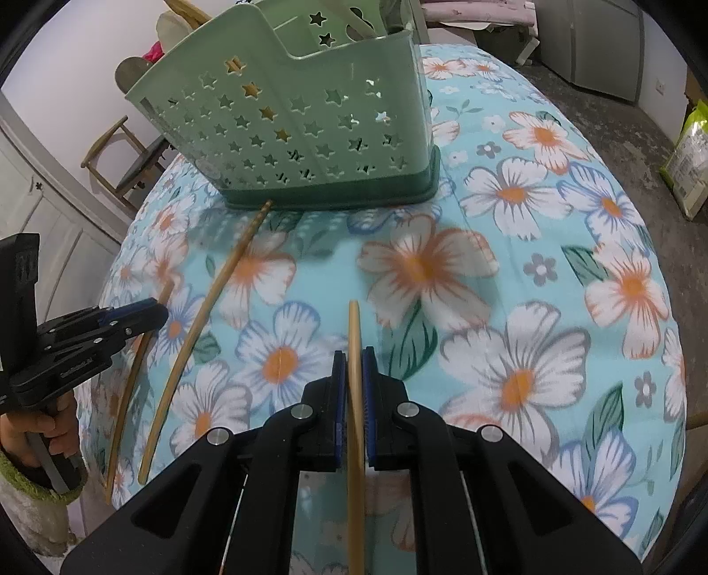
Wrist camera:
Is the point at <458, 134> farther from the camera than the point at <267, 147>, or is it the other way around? The point at <458, 134>.
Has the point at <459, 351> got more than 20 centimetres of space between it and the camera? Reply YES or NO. NO.
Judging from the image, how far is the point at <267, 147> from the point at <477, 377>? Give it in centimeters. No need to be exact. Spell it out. Sixteen centimetres.
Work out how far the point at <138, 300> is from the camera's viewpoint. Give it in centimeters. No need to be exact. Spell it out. Twenty centimetres.
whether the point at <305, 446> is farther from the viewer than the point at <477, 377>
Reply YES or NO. NO.
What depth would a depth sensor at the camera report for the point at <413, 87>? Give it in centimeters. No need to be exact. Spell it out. Ten centimetres.
